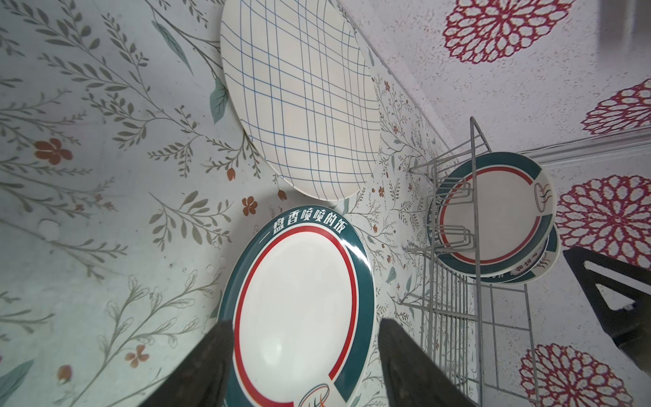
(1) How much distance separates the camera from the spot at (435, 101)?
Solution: Depth: 54.5 centimetres.
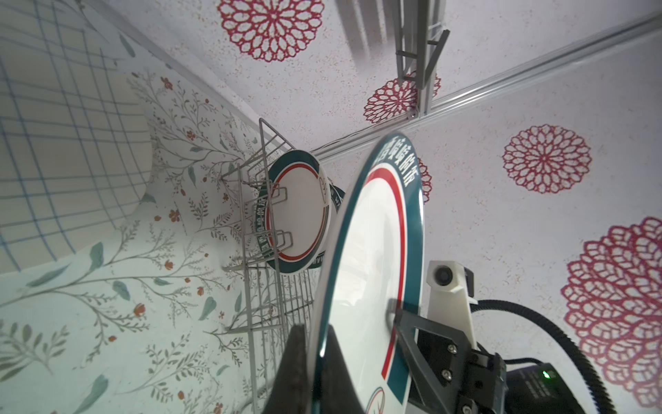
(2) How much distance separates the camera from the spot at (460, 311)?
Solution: Depth: 23.7 centimetres.
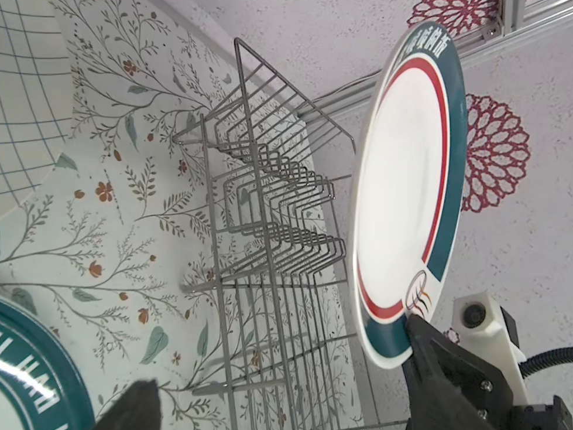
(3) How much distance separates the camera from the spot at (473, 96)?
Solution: Depth: 69.5 centimetres.
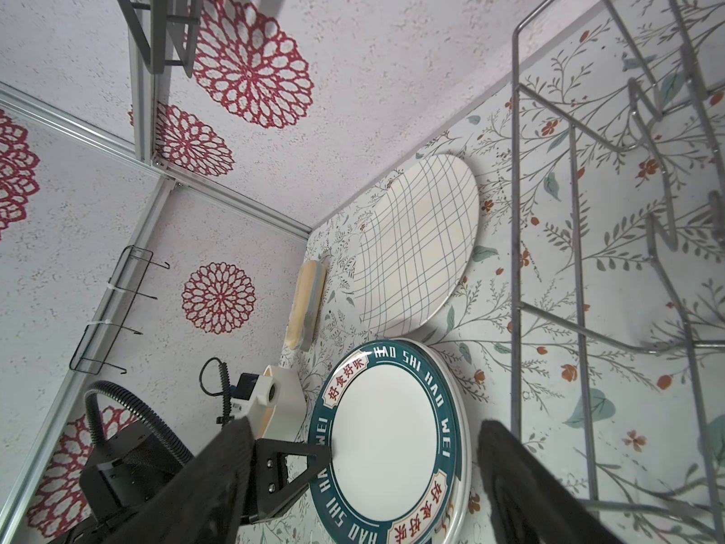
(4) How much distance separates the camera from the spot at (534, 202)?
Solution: Depth: 31.0 centimetres.
